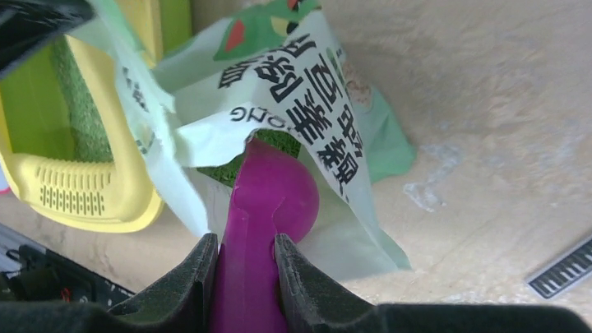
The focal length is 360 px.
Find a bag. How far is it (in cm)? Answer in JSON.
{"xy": [245, 82], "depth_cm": 16.6}
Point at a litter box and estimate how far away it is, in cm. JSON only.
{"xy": [97, 196], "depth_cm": 38.2}
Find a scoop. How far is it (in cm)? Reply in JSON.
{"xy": [274, 201], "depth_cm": 16.5}
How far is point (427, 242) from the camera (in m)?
0.320
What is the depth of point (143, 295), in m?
0.083
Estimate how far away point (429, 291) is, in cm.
32.8
